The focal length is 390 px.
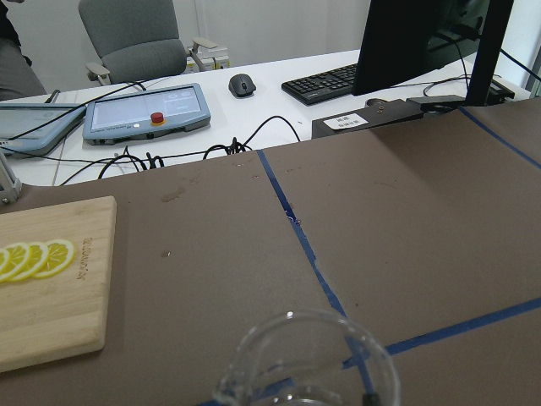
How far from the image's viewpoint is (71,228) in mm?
501

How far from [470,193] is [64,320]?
0.53m

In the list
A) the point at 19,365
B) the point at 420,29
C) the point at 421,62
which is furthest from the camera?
the point at 421,62

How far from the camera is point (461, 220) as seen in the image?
512 mm

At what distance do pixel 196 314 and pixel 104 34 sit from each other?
5.820ft

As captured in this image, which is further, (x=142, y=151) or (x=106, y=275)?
(x=142, y=151)

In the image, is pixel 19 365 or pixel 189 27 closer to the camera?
pixel 19 365

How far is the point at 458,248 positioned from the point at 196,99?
759 millimetres

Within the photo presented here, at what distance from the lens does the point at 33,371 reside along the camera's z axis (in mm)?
370

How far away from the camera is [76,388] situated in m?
0.35

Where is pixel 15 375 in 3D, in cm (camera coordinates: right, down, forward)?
(-24.1, 16.5, 36.7)

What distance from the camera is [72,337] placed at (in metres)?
0.38

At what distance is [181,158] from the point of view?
0.85 metres

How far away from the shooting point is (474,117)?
2.378 feet

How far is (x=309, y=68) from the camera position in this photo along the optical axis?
1.23m

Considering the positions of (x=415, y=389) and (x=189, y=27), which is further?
(x=189, y=27)

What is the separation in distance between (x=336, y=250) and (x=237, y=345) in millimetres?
167

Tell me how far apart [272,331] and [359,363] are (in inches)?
3.38

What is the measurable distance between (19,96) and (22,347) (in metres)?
1.11

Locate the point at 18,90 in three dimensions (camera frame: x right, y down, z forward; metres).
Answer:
(-0.799, -0.352, 1.229)

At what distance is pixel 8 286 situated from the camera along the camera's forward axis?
16.92 inches

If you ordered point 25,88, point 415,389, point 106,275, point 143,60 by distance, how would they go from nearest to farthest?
point 415,389 < point 106,275 < point 25,88 < point 143,60

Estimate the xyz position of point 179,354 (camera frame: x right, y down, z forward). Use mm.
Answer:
(-89, 148, 378)
